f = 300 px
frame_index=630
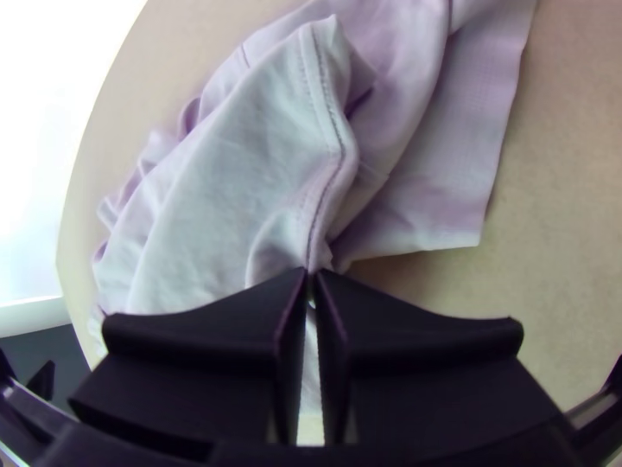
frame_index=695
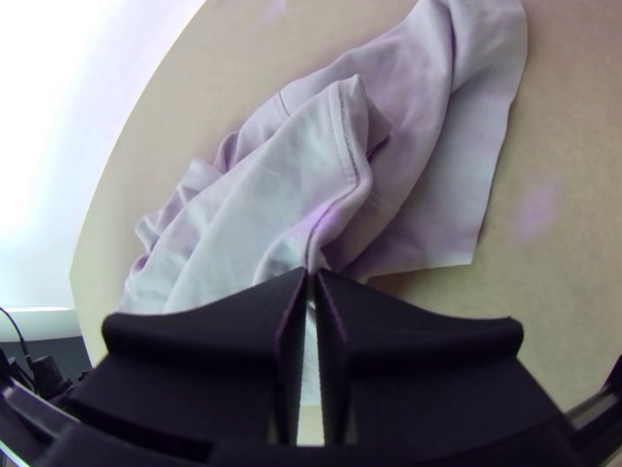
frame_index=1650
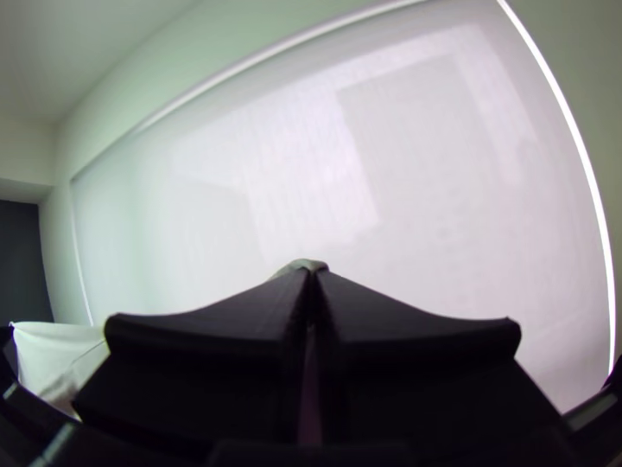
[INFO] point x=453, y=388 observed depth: 1.5 inches.
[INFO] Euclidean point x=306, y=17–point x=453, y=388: 35.4 inches.
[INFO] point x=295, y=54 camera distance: 27.4 inches.
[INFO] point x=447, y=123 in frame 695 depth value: 5.3 inches.
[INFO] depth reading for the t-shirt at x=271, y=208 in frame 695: 5.4 inches.
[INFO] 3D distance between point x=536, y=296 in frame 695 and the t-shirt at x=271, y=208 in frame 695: 5.7 inches.
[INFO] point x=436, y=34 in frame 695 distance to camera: 4.6 inches.
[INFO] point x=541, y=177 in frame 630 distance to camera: 3.8 inches.
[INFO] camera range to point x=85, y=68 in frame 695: 11.2 inches.
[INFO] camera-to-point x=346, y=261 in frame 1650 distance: 26.9 inches.
